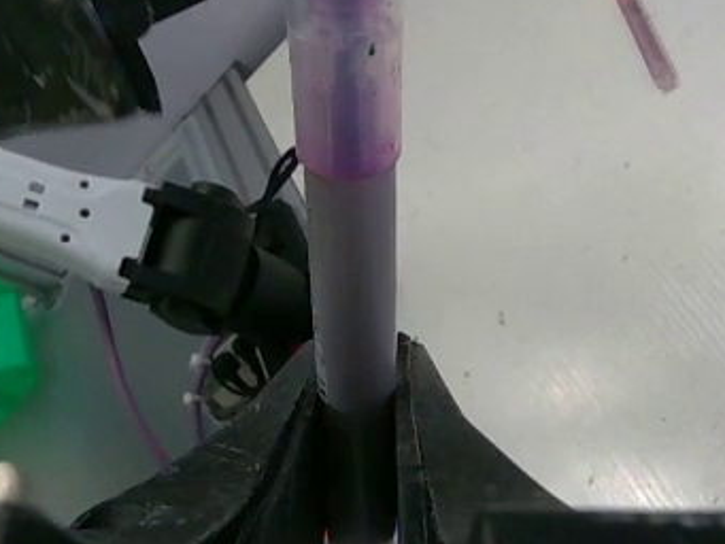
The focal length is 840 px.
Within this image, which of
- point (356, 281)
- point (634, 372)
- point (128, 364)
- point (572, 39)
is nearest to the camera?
point (356, 281)

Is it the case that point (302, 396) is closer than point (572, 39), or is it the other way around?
point (302, 396)

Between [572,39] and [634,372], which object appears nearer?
[634,372]

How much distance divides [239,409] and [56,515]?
0.769ft

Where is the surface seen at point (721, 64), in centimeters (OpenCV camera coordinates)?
(21.0, -12.1, 47.7)

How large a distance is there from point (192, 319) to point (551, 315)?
0.222m

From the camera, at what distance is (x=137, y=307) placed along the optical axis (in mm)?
769

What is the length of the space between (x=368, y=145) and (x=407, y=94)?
565mm

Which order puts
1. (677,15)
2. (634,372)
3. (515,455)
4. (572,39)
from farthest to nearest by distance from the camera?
(572,39)
(677,15)
(515,455)
(634,372)

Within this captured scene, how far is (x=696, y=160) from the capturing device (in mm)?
466

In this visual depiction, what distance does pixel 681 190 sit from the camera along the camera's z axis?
1.526 ft

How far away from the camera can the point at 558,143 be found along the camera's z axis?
1.748 ft

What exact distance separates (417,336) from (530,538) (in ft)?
1.709

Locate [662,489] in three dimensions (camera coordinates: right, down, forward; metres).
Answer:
(0.151, 0.110, 0.416)

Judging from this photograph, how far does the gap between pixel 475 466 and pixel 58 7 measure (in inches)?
2.42

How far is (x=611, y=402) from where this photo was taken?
0.449 meters

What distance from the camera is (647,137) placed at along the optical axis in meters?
0.492

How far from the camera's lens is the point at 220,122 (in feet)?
2.592

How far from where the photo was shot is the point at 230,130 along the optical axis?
77.5 centimetres

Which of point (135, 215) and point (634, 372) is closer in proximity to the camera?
point (634, 372)

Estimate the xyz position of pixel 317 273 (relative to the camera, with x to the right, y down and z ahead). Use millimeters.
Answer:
(-5, 0, 104)

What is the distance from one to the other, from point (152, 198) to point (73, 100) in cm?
44.0

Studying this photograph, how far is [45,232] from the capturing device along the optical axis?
491mm
